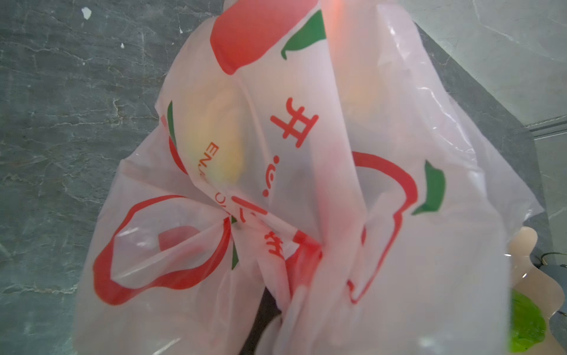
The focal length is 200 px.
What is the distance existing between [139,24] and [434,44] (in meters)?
0.54

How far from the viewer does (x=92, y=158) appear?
0.15 meters

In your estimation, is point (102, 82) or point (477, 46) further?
point (477, 46)

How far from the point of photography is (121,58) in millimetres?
172

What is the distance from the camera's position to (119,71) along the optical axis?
0.17m

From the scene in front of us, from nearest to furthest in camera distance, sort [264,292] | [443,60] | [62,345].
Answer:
[264,292] → [62,345] → [443,60]

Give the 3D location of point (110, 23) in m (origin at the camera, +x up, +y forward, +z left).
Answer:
(0.120, 0.174, 0.152)

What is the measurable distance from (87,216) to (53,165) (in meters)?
0.04

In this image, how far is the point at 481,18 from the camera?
0.40 m

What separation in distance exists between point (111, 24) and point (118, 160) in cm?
11.5

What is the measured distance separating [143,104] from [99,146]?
0.151ft

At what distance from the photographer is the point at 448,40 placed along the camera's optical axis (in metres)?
0.44

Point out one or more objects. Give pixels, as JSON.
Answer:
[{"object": "plastic bag", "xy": [306, 184]}]

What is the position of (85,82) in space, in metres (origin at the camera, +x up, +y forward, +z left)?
(0.065, 0.159, 0.159)

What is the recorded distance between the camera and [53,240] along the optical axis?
0.442ft

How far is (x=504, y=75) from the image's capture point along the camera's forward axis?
0.49m

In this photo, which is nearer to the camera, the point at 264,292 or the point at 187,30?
the point at 264,292

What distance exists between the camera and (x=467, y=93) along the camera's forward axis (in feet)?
1.47
